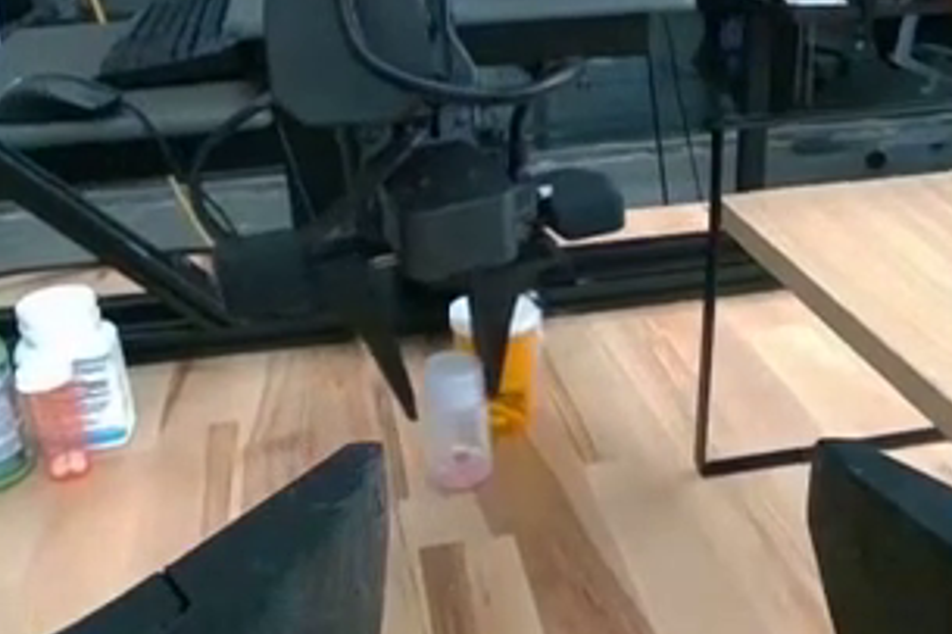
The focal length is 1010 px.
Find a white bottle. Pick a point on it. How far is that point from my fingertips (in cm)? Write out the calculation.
Where the fingertips would meet: pixel (619, 479), depth ~ 10.9 cm
White bottle: pixel (67, 332), depth ~ 51.2 cm
Ahead = object depth - fingertip depth = 51.2 - 10.9 = 40.3 cm
Right of the fingertips ~ -24.2 cm
Down from the fingertips ~ -0.6 cm
Distance = sqrt(ahead**2 + right**2 + down**2) = sqrt(40.3**2 + (-24.2)**2 + (-0.6)**2) = 47.0 cm
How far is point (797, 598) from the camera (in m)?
0.417
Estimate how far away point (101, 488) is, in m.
0.507
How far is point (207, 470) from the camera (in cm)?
51.8
